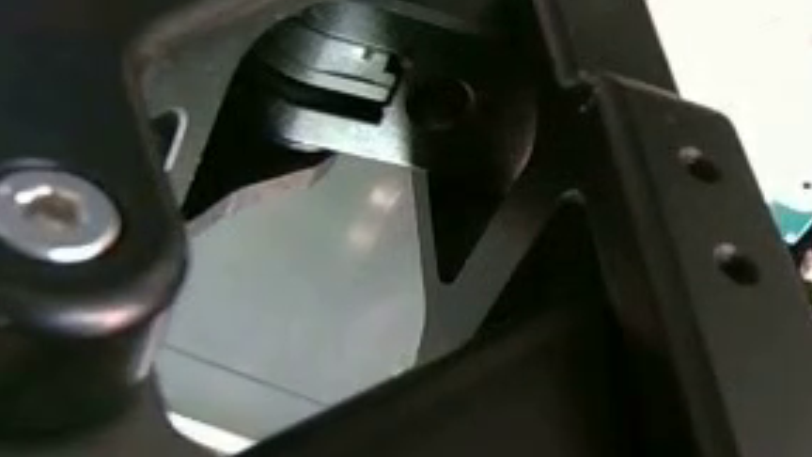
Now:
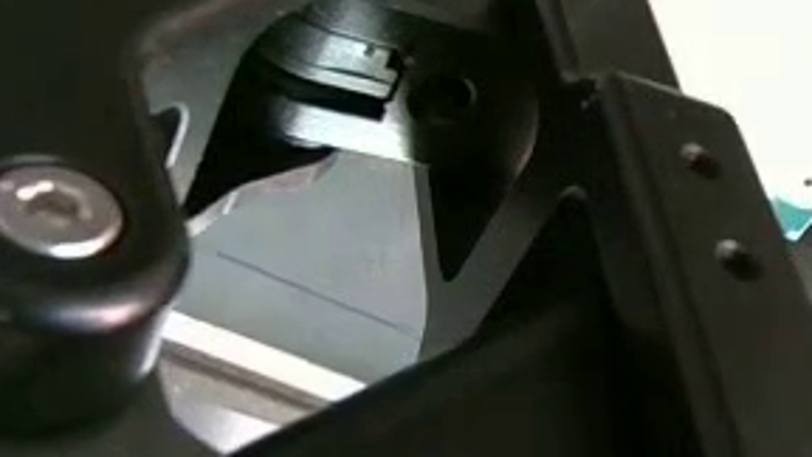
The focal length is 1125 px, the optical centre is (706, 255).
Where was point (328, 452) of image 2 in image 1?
on the gripper
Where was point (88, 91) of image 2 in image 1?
on the gripper
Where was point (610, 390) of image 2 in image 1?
on the gripper
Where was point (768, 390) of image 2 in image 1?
on the gripper
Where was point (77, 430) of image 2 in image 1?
on the gripper
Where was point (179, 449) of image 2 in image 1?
on the gripper
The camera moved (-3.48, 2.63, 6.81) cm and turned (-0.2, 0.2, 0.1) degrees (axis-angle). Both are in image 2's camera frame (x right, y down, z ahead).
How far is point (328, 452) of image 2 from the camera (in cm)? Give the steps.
Match in image 1: it moves with the camera, so can't triangulate
Depth ~ 6.7 cm
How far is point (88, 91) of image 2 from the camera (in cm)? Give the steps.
Match in image 1: it moves with the camera, so can't triangulate
Depth ~ 7.3 cm
